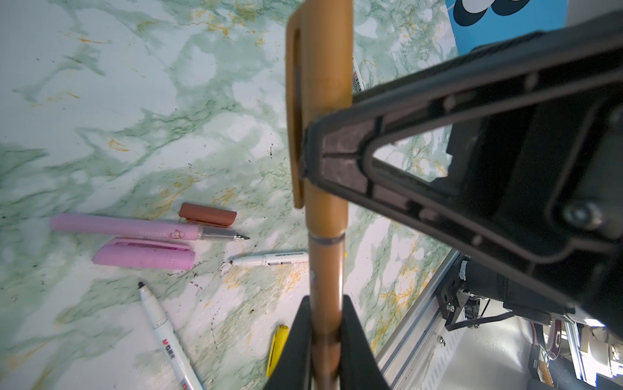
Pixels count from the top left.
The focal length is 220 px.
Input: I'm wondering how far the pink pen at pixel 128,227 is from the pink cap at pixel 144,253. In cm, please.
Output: 2.0 cm
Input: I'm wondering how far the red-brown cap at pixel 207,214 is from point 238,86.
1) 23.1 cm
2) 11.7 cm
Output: 2)
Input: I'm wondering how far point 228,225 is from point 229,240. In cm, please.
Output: 1.3 cm
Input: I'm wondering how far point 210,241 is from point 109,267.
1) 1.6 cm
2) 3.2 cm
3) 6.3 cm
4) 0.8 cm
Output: 3)
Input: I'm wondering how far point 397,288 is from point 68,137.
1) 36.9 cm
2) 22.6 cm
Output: 1)
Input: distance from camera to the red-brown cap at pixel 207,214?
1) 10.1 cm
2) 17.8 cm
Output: 2)
